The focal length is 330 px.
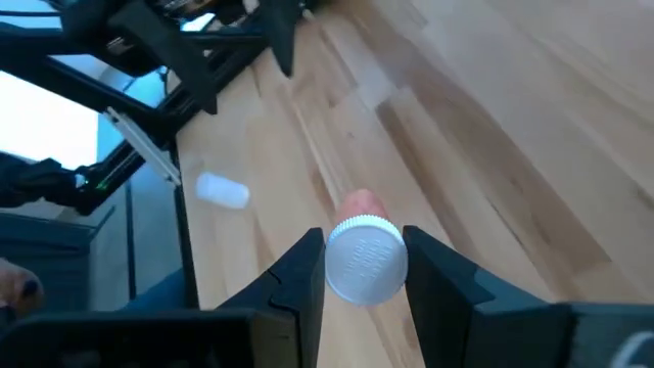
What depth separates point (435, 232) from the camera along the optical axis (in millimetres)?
293

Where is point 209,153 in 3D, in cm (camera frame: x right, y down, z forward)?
(-18.9, -4.6, 50.5)

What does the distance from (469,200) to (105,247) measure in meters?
2.58

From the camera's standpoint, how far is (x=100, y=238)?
229.0 centimetres

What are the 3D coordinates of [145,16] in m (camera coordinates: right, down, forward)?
(-0.113, -0.100, 0.196)

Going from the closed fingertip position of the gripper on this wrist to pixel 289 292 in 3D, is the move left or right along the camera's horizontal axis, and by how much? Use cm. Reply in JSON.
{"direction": "left", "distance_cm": 1.9}

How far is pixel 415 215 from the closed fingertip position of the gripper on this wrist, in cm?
20.9

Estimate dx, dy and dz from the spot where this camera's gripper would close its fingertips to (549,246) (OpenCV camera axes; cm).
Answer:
(15.1, 2.9, 13.6)

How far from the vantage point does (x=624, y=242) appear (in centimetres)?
22.4

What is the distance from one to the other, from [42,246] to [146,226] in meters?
0.69

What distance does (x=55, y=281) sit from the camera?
79.89 inches

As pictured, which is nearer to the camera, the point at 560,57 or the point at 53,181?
the point at 560,57

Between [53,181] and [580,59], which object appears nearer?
[580,59]

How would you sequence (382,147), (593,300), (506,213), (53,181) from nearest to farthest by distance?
1. (593,300)
2. (506,213)
3. (382,147)
4. (53,181)

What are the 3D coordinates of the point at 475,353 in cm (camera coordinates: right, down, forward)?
(2.5, 3.0, 5.8)

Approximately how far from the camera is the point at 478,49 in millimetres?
320

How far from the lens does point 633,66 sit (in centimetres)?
24.9

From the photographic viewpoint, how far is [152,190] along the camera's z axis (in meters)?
2.10

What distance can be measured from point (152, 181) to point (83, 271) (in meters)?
0.78

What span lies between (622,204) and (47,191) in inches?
31.19

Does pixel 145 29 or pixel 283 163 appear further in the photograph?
pixel 283 163

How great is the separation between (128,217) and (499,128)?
7.952 feet

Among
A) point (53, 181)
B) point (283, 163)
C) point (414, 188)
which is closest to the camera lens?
point (414, 188)

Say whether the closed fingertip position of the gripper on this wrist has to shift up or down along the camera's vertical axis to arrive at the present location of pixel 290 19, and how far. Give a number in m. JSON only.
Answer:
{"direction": "up", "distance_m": 0.126}

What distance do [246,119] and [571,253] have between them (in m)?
0.41

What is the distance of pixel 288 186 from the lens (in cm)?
40.0

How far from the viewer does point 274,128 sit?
44.5 cm
